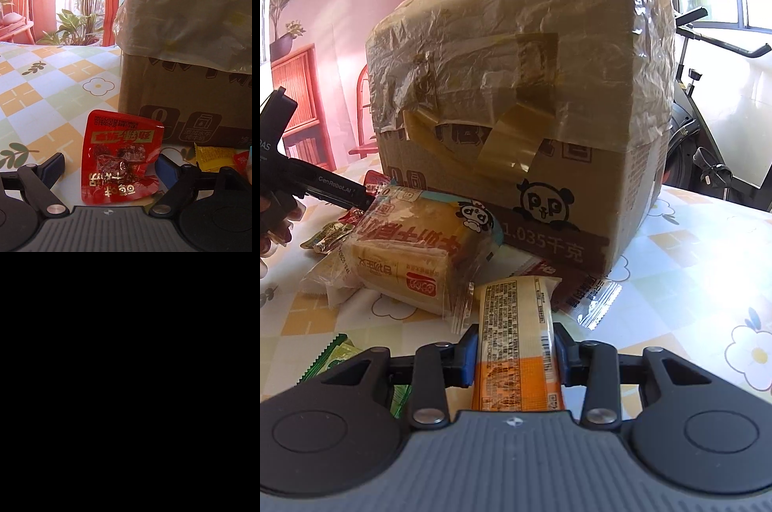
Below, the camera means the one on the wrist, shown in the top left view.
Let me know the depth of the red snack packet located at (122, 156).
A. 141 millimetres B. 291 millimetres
A.
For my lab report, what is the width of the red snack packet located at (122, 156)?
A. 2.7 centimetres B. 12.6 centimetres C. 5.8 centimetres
C.
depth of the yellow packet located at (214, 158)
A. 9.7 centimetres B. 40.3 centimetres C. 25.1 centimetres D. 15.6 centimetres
D.
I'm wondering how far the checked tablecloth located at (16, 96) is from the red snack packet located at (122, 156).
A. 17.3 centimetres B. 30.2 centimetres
A.
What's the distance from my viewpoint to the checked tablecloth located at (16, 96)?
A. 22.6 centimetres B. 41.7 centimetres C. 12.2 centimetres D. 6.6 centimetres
A.
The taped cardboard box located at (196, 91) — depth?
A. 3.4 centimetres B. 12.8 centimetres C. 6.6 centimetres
B.
